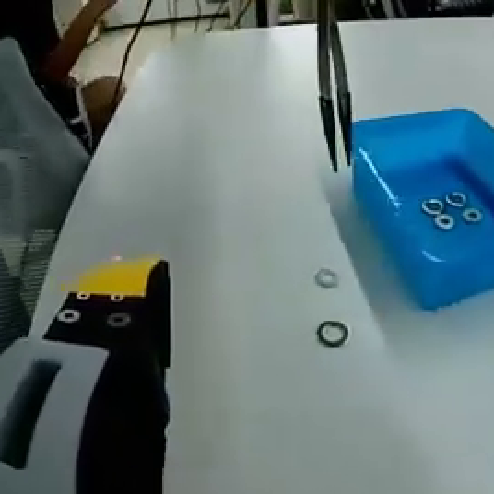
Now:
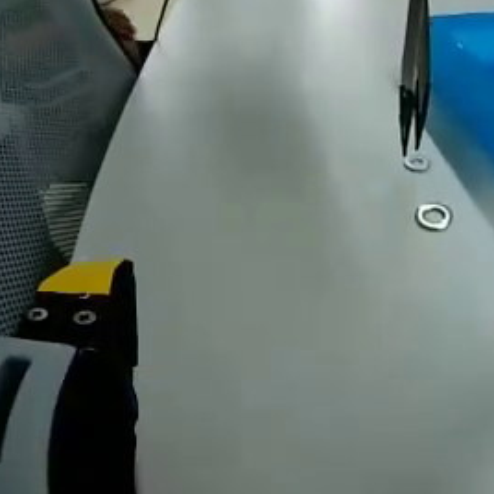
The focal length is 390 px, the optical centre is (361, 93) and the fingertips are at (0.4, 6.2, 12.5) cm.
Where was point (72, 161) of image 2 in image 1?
[31, 241]
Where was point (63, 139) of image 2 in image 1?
[23, 219]
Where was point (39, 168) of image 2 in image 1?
[4, 244]
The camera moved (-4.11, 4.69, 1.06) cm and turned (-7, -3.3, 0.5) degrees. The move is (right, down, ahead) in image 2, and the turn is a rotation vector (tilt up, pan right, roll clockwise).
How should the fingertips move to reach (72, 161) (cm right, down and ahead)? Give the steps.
Same point in image 1: (31, 241)
Lens distortion: too large to triangulate
Depth by eye ~ 23.4 cm
Right of the camera ~ -22.0 cm
Down from the camera ~ 5.2 cm
Offset = (right, down, depth) - fingertips = (-22.0, 5.2, 23.4) - (0.4, 6.2, 12.5) = (-22.4, -1.0, 10.9) cm
If I closed now, would that point be between the fingertips? no
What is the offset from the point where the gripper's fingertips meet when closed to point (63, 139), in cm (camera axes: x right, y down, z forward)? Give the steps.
Same point in image 1: (23, 219)
Lens distortion: too large to triangulate
Depth by eye ~ 23.6 cm
Right of the camera ~ -23.1 cm
Down from the camera ~ 3.6 cm
Offset = (right, down, depth) - fingertips = (-23.1, 3.6, 23.6) - (0.4, 6.2, 12.5) = (-23.5, -2.6, 11.1) cm
If I closed now, would that point be between the fingertips? no
